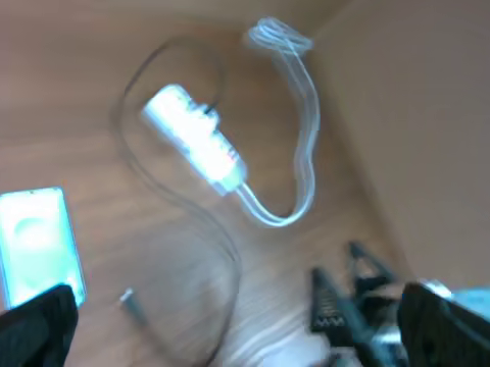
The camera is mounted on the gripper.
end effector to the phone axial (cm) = 24
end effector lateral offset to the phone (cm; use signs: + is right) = -24
